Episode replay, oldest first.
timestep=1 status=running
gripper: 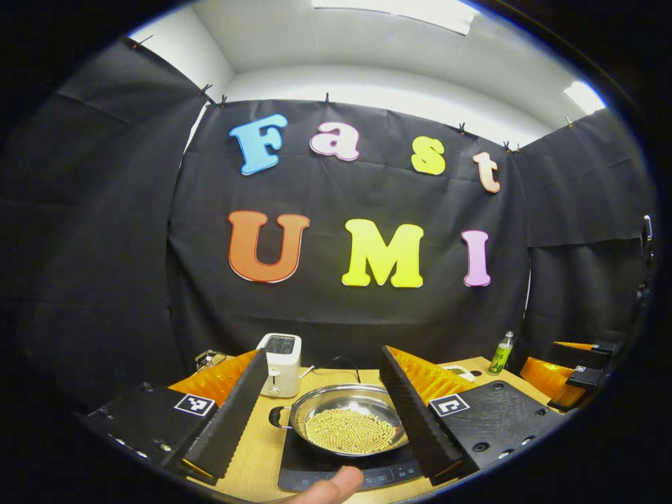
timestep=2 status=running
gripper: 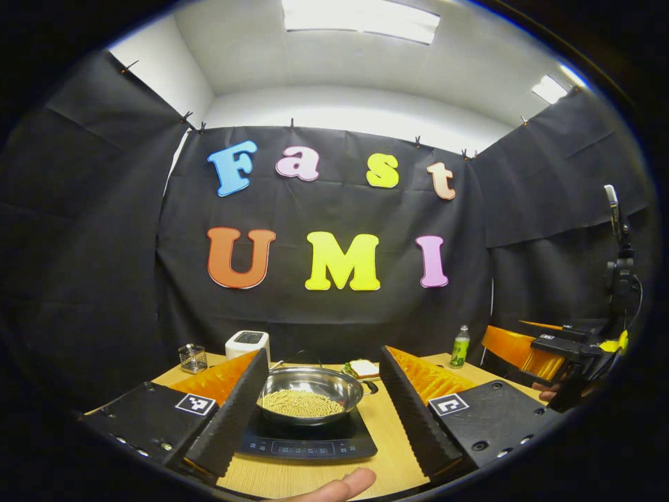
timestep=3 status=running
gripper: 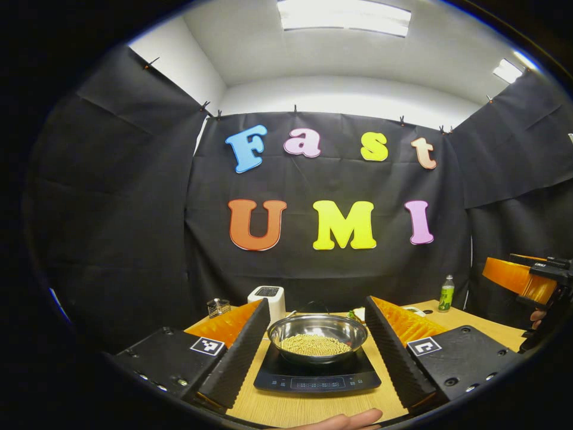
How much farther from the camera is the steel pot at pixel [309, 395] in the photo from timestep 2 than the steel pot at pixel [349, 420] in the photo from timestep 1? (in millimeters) 102 millimetres
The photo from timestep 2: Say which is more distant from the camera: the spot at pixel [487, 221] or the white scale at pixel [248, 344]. The spot at pixel [487, 221]
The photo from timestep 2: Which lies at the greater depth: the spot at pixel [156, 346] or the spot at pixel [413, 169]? The spot at pixel [413, 169]
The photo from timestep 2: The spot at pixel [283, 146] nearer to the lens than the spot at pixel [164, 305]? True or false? False
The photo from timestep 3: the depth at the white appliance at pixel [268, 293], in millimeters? Approx. 709 millimetres
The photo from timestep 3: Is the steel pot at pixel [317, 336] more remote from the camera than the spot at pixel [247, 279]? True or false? False
